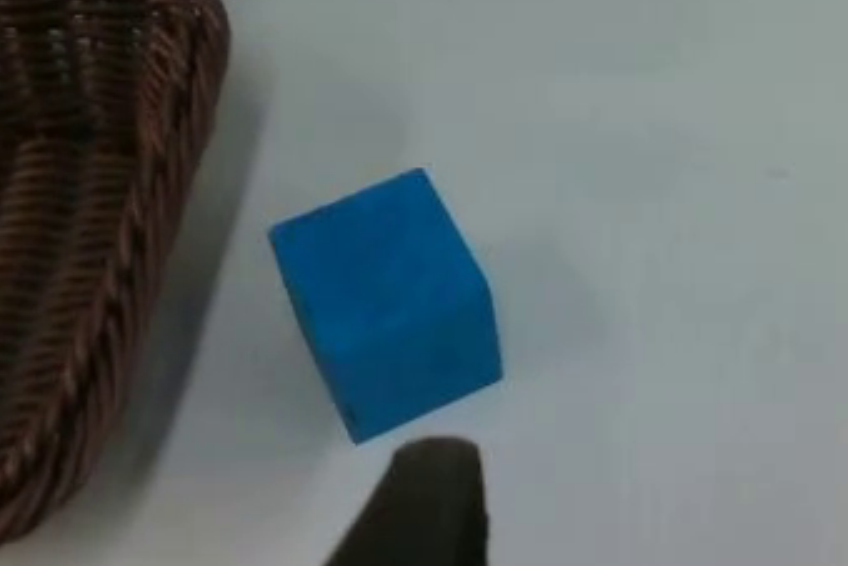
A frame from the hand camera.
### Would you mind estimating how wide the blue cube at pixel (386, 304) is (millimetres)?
51 mm

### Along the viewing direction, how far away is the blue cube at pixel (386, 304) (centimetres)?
41.6 cm

